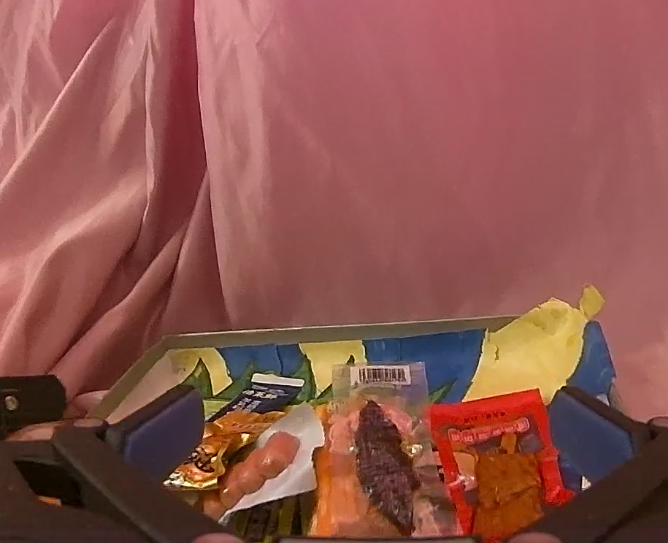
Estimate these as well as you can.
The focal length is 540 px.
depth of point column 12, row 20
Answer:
20.5 in.
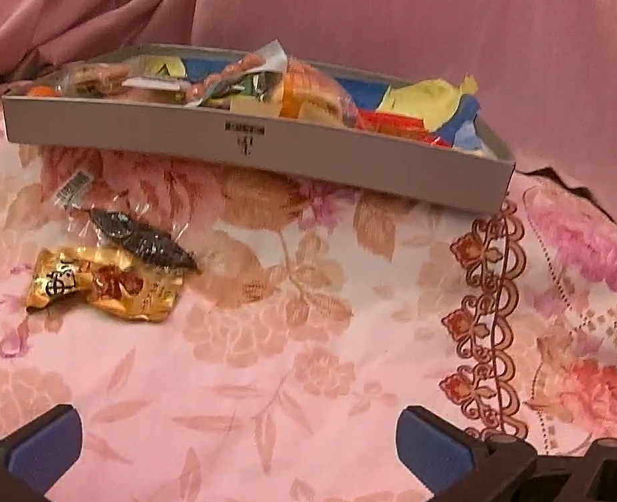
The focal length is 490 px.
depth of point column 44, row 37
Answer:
15.9 in.
